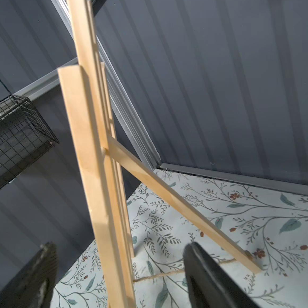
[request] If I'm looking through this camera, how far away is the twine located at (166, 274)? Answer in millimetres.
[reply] 318 millimetres
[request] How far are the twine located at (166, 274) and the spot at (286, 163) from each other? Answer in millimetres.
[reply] 278 millimetres
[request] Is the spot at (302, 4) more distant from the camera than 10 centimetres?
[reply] yep
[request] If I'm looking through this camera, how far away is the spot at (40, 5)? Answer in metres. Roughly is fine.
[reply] 0.38 metres
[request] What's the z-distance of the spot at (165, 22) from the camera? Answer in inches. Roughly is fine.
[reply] 13 inches
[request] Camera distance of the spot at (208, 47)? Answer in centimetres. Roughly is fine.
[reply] 31 centimetres
